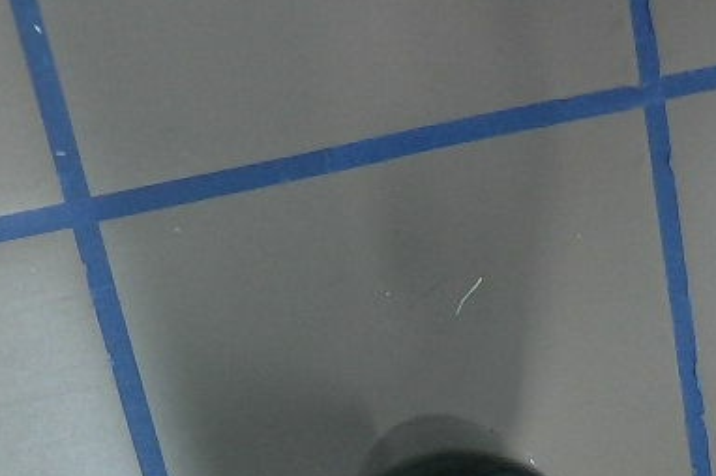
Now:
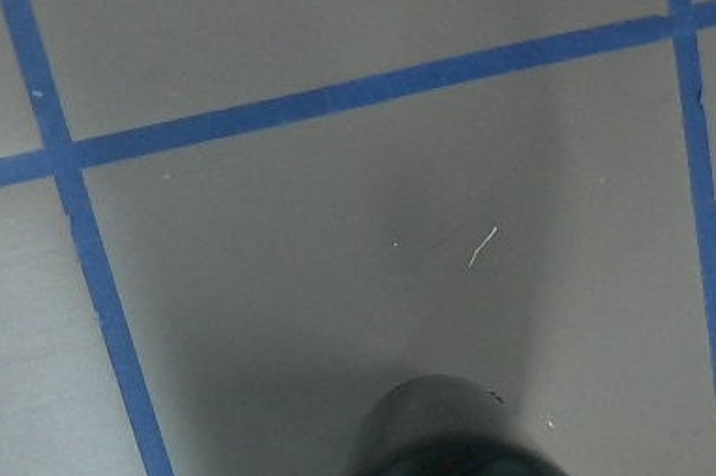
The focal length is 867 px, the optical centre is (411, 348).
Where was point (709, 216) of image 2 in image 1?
[679, 269]
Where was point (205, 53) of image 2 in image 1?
[215, 118]
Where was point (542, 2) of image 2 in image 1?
[524, 74]
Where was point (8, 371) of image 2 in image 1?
[24, 409]
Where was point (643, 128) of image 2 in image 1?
[617, 188]
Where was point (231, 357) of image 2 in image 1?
[233, 396]
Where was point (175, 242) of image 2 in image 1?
[183, 290]
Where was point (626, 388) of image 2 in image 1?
[604, 429]
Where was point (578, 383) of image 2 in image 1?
[558, 423]
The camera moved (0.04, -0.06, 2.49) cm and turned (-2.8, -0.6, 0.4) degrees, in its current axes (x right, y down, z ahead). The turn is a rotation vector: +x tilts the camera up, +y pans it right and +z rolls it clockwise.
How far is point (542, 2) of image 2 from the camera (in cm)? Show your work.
In image 1: (524, 74)
Lens distortion: small
Corrected for the turn = (524, 74) rotated by (2.8, 0.6, -0.4) degrees = (533, 25)
Parallax in y = 25 - 2 = 23 px
Pixels from centre = 25 - 348 = -323 px
Depth = (focal length * move down - pixels from centre * move ahead) / parallax = (867 * (-0.06) - (-323) * 2.49) / 23 = (-52.02 - (-804.27)) / 23 = 752.25 / 23 = 32.7 cm
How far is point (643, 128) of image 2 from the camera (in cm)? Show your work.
In image 1: (617, 188)
Lens distortion: small
Corrected for the turn = (617, 188) rotated by (2.8, 0.6, -0.4) degrees = (628, 142)
Parallax in x = 628 - 643 = -15 px
Pixels from centre = 628 - 411 = 217 px
Depth = (focal length * move right - pixels from centre * move ahead) / parallax = (867 * 0.04 - 217 * 2.49) / (-15) = (34.68 - 540.33) / (-15) = -505.65 / (-15) = 33.7 cm
